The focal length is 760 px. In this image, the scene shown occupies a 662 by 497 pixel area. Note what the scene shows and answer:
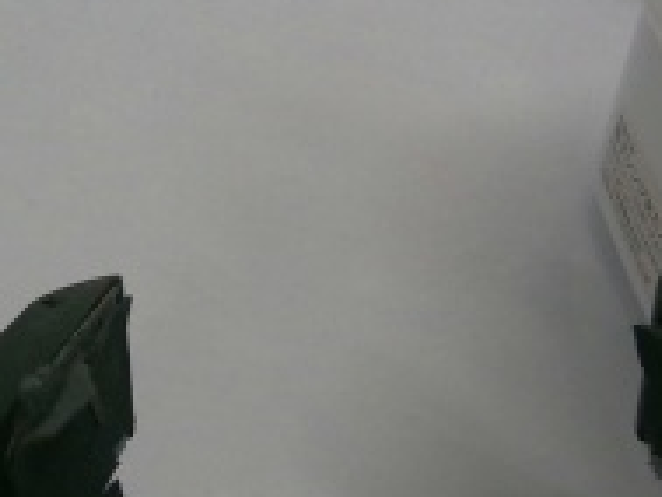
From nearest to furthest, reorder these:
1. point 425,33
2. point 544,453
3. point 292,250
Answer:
1. point 544,453
2. point 292,250
3. point 425,33

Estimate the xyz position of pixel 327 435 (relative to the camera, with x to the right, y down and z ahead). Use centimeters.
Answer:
(-0.1, 3.5, 14.0)

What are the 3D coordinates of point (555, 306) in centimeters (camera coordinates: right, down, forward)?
(4.4, 1.2, 15.1)

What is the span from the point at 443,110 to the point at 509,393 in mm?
72

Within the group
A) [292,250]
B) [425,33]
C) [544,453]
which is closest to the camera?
[544,453]

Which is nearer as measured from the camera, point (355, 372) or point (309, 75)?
point (355, 372)

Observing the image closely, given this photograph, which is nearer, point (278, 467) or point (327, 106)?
point (278, 467)

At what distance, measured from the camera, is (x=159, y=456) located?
0.461 ft

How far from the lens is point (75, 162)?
182 millimetres

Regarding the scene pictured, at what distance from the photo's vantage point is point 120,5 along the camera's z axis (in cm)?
21.2

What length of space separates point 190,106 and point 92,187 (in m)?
0.032

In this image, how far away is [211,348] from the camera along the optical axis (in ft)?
0.498

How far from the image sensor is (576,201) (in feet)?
0.537

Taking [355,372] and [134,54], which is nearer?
[355,372]

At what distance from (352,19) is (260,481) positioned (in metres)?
0.122

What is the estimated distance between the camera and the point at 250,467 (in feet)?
0.453

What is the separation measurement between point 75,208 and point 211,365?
54 millimetres

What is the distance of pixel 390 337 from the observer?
15.0 centimetres

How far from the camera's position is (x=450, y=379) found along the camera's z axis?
144 millimetres

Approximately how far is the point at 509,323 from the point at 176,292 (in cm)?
6.9

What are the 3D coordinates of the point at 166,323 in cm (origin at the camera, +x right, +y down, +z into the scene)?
(-3.4, 1.6, 15.6)

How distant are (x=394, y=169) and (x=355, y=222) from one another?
1.7 centimetres

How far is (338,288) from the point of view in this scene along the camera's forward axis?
157 mm
